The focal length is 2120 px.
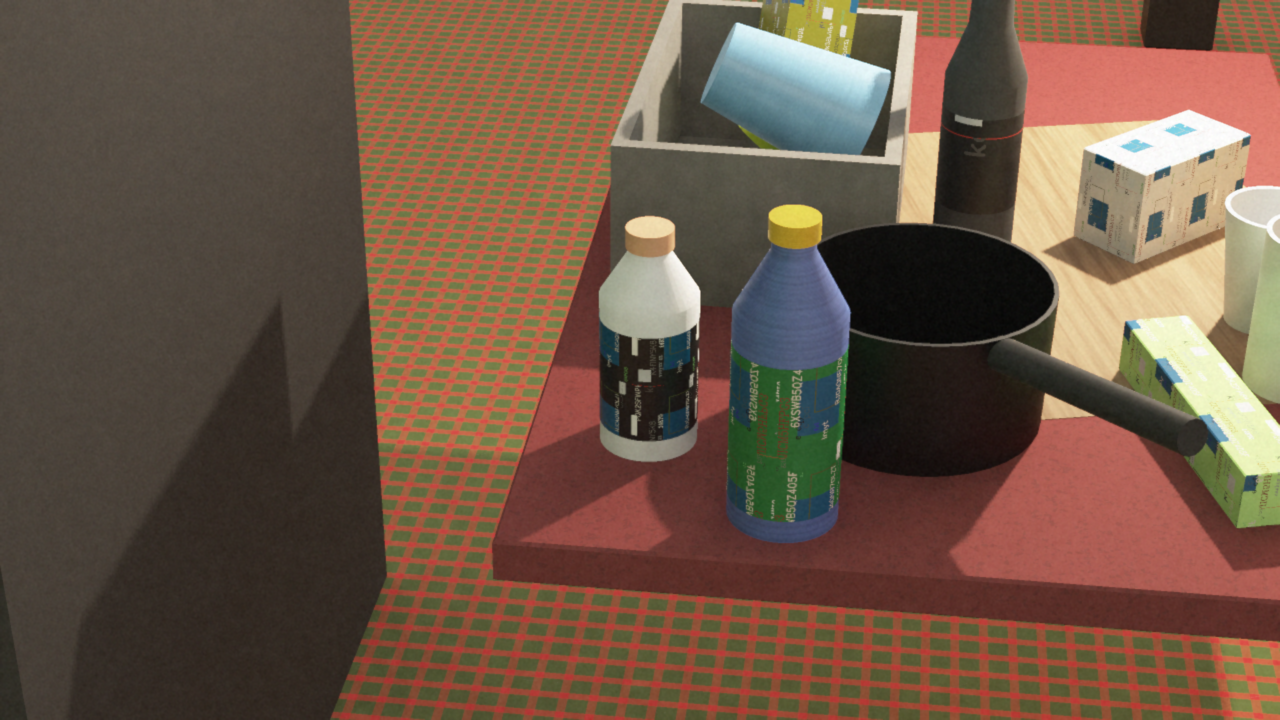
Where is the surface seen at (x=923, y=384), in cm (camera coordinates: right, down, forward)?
(17.2, 1.5, 129.2)

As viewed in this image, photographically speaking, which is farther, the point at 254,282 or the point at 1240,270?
the point at 254,282

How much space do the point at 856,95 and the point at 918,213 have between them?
19.8 cm

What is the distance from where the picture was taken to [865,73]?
1494mm

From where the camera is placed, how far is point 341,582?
85.86 inches

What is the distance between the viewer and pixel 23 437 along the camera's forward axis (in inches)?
52.39

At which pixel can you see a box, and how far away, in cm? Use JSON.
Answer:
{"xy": [1159, 185], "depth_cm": 156.0}

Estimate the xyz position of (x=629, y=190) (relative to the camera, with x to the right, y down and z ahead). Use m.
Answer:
(-0.007, -0.119, 1.486)

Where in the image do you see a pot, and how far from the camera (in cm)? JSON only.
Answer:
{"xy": [970, 383], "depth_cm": 129.4}

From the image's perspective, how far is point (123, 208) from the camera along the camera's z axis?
4.854 ft

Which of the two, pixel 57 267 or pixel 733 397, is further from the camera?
pixel 57 267

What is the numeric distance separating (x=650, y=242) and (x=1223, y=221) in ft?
1.85

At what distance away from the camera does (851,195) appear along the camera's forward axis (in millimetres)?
1462

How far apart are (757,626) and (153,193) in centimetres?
99.9

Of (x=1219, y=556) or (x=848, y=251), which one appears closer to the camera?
(x=1219, y=556)

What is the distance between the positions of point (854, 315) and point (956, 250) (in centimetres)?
8.2

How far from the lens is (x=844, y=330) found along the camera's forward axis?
1.21 m

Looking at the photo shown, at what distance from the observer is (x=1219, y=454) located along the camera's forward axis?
4.243ft

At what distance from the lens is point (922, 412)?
130.2cm
